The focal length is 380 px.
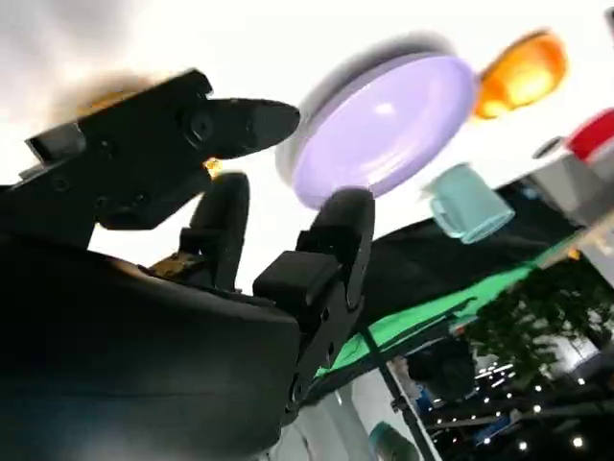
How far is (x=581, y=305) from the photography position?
357.1 centimetres

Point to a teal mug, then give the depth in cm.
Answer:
(464, 202), 52.7 cm

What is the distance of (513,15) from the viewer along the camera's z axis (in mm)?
318

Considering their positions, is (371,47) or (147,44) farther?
(371,47)

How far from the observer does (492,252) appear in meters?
1.03

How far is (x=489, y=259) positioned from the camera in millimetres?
1017

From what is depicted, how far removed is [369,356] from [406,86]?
3.044 feet

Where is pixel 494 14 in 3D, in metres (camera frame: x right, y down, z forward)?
(0.154, -0.181, 0.307)

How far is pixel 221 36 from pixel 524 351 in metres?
4.58

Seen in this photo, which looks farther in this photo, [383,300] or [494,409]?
[494,409]

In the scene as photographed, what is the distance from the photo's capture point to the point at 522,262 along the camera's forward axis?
1044 millimetres

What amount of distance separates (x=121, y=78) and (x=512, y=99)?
13.96 inches

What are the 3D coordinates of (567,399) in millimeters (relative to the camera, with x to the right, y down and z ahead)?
(2703, 1715, 3861)

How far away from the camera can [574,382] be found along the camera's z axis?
3842mm

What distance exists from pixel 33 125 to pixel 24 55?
0.141ft

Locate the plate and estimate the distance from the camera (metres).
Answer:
(385, 124), 0.364 metres

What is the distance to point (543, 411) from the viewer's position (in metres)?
3.97

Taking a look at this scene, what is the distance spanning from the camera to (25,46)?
0.577 feet

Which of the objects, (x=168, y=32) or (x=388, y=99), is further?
(x=388, y=99)
